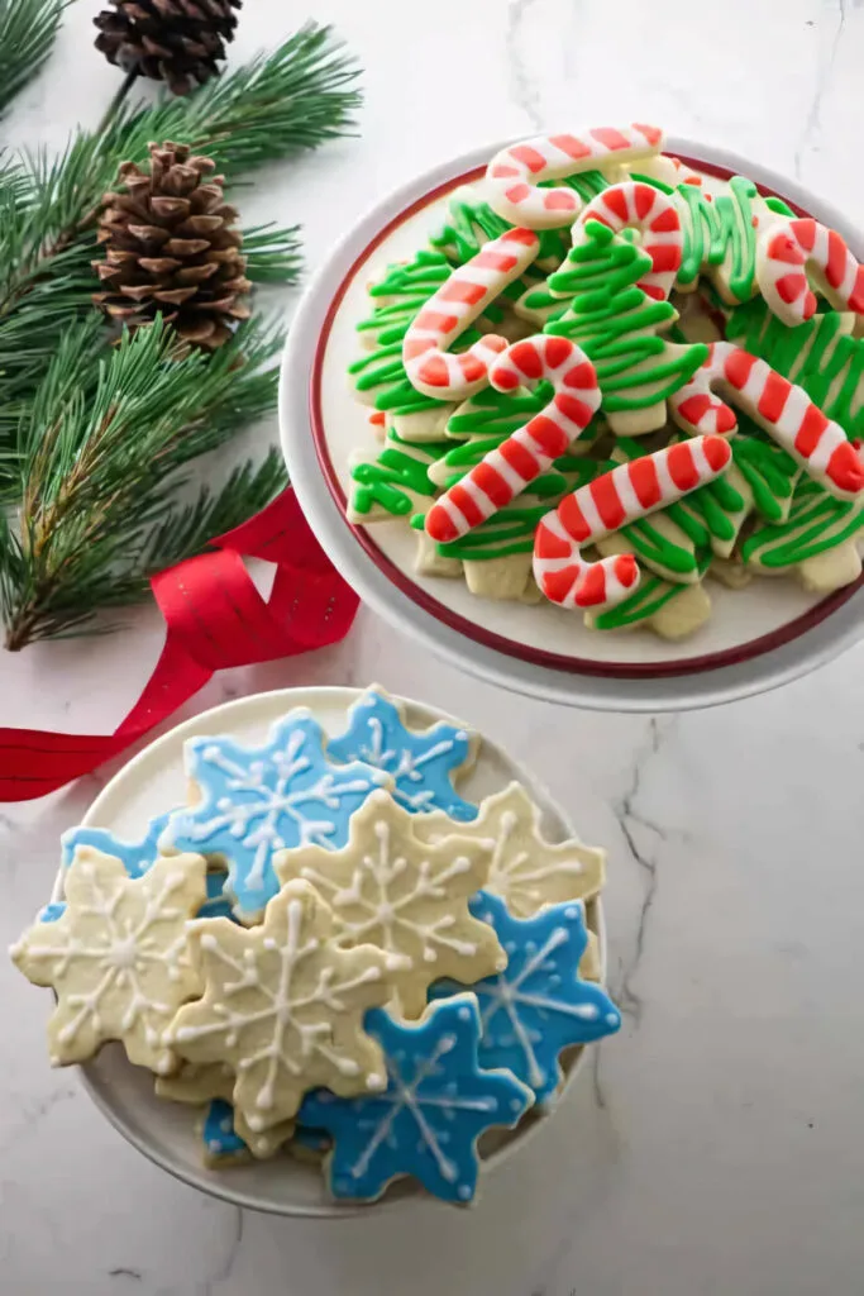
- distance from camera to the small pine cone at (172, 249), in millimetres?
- Around 726 mm.
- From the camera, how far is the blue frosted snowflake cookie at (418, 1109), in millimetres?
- Around 610 mm.
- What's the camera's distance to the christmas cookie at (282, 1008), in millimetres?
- Around 599 mm.
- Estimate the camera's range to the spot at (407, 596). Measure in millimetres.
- Around 625 mm.
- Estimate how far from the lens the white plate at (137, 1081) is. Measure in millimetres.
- Around 635 mm.
